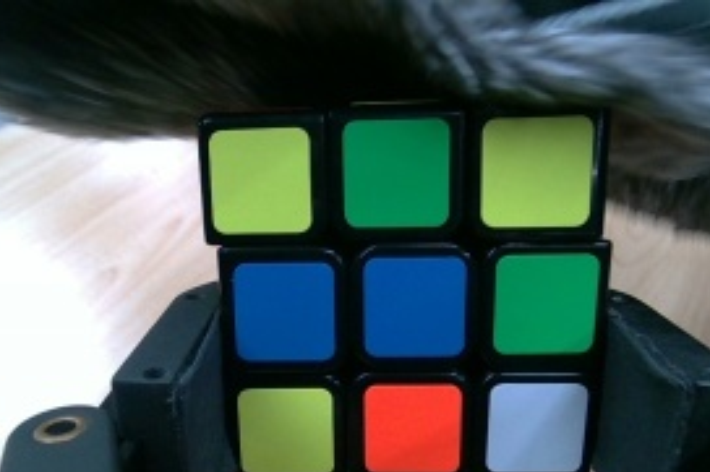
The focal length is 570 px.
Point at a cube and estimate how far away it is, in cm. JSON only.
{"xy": [403, 295], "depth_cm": 8.6}
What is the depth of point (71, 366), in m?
0.243
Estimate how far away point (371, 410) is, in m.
0.090
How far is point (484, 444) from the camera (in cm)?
9.0
